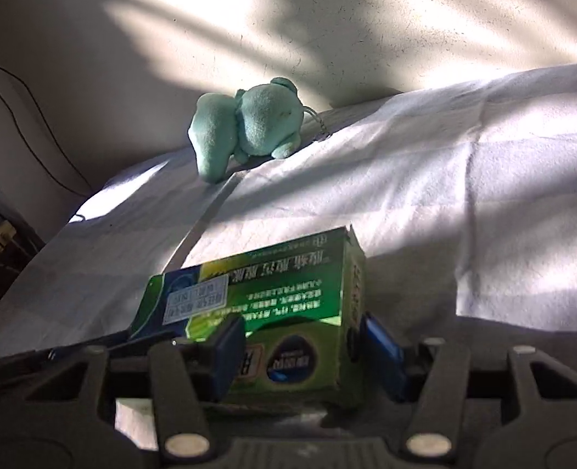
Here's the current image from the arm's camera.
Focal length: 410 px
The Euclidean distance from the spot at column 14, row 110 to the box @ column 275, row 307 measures 75.3 centimeters.
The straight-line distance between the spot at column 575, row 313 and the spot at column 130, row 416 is 21.4 centimeters.
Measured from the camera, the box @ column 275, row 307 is 14.7 centimeters away.
